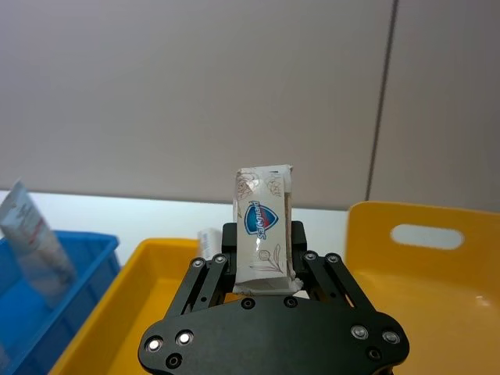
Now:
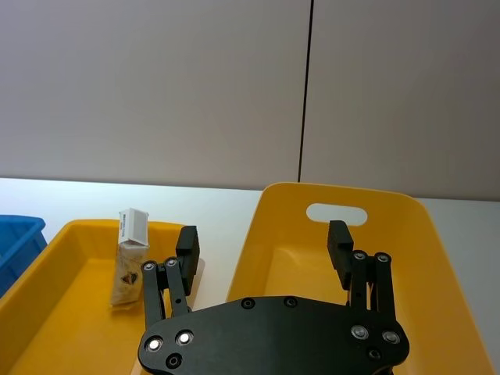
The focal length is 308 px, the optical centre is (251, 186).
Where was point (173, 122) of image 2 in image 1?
[239, 140]
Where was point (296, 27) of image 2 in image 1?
[375, 41]
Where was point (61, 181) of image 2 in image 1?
[123, 199]
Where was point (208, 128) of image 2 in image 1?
[274, 146]
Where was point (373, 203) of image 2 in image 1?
[472, 225]
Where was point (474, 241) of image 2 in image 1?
out of view
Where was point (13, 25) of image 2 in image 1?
[95, 50]
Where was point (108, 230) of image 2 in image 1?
[183, 250]
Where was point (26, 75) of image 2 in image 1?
[101, 96]
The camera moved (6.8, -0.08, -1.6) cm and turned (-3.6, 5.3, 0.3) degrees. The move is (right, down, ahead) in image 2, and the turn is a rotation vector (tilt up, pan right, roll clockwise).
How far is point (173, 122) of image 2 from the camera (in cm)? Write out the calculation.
In image 1: (239, 140)
Lens distortion: small
Without the rotation = (239, 140) rotated by (3.6, -5.3, -0.3) degrees = (210, 120)
Parallax in x = 210 − 173 = 37 px
Pixels from centre = 210 − 251 = -41 px
Depth = (focal length × move right − pixels from centre × move ahead) / parallax = (308 × 6.8 − (-41) × (-1.6)) / 37 = (2094.4 − 65.6) / 37 = 2028.8 / 37 = 54.8 cm
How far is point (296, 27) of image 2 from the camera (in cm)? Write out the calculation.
In image 1: (375, 41)
Lens distortion: small
Without the rotation = (375, 41) rotated by (3.6, -5.3, -0.3) degrees = (346, 21)
Parallax in x = 346 − 296 = 50 px
Pixels from centre = 346 − 251 = 95 px
Depth = (focal length × move right − pixels from centre × move ahead) / parallax = (308 × 6.8 − 95 × (-1.6)) / 50 = (2094.4 − (-152)) / 50 = 2246.4 / 50 = 44.9 cm
